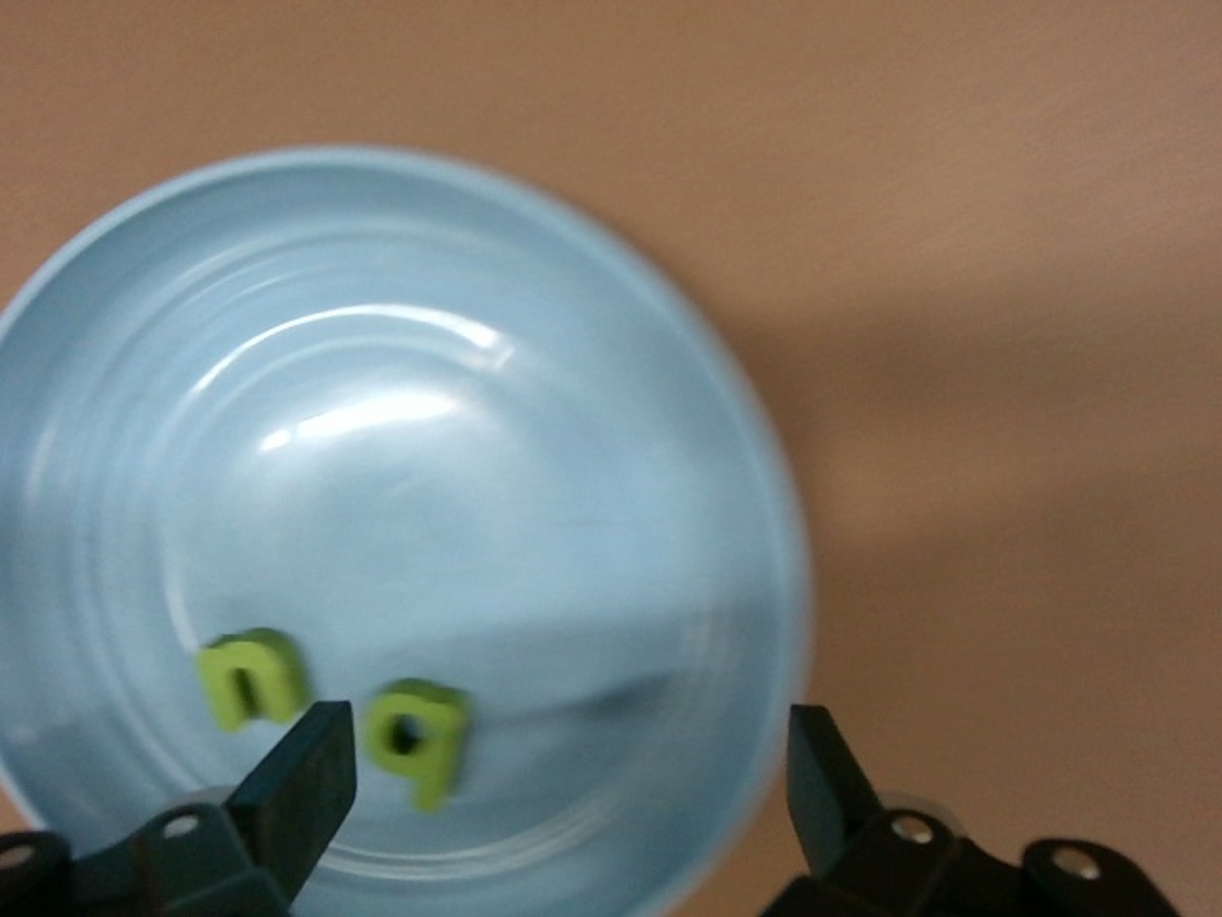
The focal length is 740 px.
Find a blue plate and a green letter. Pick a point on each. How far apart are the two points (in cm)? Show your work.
Blue plate: at (358, 402), depth ≈ 17.9 cm
Green letter: at (252, 673), depth ≈ 18.4 cm
Offset in the image plane ≈ 7.3 cm
Depth offset = 18.4 - 17.9 = 0.5 cm
Straight-line distance = sqrt(offset in the image plane^2 + depth offset^2) = sqrt(7.3^2 + 0.5^2) = 7.3 cm
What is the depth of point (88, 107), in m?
0.178
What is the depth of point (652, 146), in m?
0.173
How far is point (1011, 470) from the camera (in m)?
0.179
